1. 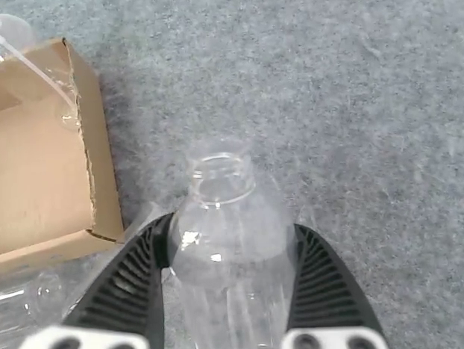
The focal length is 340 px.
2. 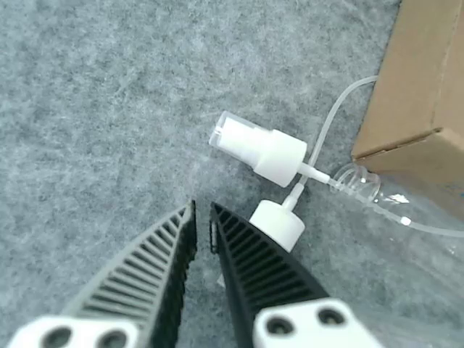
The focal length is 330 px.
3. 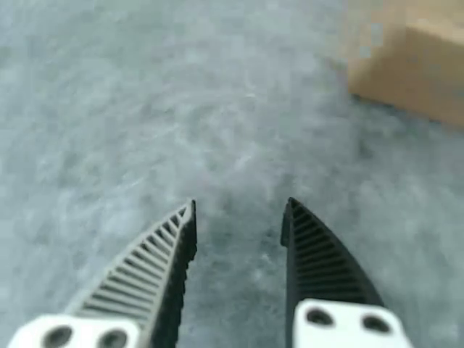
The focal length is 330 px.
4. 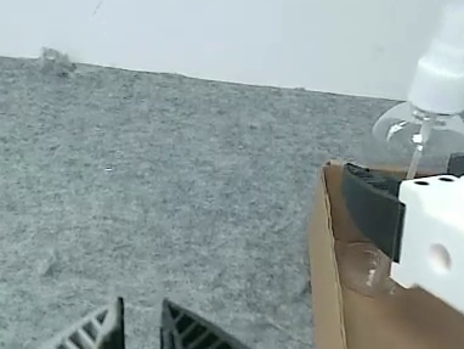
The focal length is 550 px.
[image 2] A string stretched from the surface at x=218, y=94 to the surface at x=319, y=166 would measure 6 centimeters.
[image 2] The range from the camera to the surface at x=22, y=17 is 15 centimeters.
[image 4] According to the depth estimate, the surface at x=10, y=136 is 44 centimeters from the camera.
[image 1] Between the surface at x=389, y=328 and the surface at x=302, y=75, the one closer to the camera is the surface at x=389, y=328.
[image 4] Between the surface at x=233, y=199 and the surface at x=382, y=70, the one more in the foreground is the surface at x=233, y=199.
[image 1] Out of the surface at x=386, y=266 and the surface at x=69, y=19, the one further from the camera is the surface at x=69, y=19.
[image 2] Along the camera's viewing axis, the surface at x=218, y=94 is 16 centimeters out.
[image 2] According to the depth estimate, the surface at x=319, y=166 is 17 centimeters from the camera.
